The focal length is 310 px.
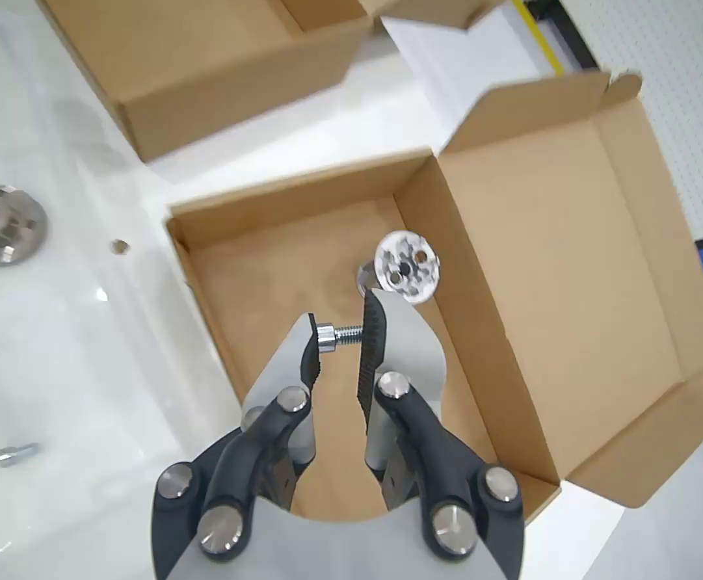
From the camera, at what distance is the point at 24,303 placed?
20.3 centimetres

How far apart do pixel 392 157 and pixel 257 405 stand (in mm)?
218

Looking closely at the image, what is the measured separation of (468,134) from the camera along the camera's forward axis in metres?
0.253

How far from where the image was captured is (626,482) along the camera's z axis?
25.4 cm

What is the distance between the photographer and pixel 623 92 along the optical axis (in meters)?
0.289

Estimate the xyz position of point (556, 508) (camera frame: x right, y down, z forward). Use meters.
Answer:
(0.232, 0.249, 0.336)

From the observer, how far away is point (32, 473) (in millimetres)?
189

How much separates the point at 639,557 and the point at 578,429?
1767 mm

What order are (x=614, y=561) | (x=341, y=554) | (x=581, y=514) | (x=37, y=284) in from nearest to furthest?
1. (x=341, y=554)
2. (x=37, y=284)
3. (x=581, y=514)
4. (x=614, y=561)

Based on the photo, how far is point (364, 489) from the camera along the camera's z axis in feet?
0.881

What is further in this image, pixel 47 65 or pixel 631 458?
pixel 631 458

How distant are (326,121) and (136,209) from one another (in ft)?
0.617

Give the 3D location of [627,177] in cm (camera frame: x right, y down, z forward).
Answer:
(27.6, -11.3, 30.0)

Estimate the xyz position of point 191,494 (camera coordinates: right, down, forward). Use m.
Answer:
(-0.034, 0.043, 0.063)

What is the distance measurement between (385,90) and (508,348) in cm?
29.9

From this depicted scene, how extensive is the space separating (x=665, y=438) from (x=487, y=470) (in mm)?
350

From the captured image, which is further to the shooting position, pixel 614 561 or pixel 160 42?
pixel 614 561

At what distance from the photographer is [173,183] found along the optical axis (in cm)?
25.0

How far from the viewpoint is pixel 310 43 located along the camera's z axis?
233mm

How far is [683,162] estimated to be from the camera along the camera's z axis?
1303 mm

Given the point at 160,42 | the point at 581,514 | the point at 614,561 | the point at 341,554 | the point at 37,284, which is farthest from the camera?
the point at 614,561

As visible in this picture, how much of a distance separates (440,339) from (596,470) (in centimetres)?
18.0

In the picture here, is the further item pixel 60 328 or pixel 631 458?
pixel 631 458
